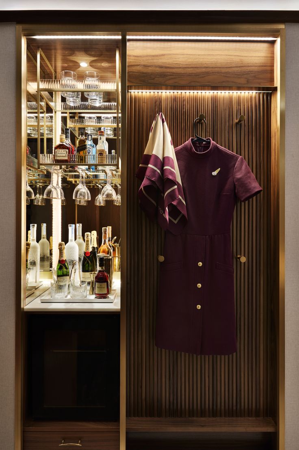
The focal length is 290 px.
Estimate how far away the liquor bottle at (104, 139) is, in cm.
186.4
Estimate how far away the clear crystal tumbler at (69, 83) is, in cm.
176.2
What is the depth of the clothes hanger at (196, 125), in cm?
179.3
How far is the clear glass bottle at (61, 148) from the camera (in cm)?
171.5
